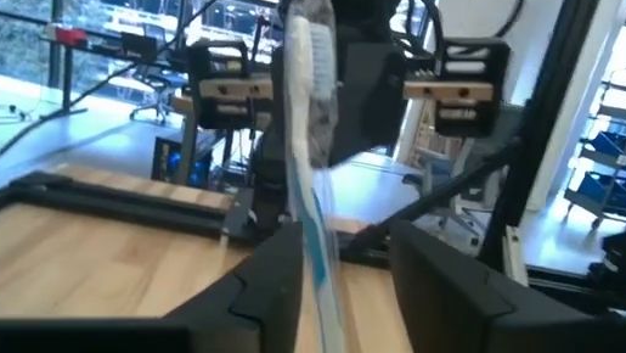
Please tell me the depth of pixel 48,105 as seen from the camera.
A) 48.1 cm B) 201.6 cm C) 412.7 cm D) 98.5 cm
C)
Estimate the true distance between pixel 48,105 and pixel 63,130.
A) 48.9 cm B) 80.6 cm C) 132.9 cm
B)
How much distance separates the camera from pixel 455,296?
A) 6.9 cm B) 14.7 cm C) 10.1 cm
A)
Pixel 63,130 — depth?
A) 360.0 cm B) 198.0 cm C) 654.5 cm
A)
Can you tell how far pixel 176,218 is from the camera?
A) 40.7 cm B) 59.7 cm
B)
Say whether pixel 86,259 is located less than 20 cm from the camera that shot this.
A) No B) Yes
A)
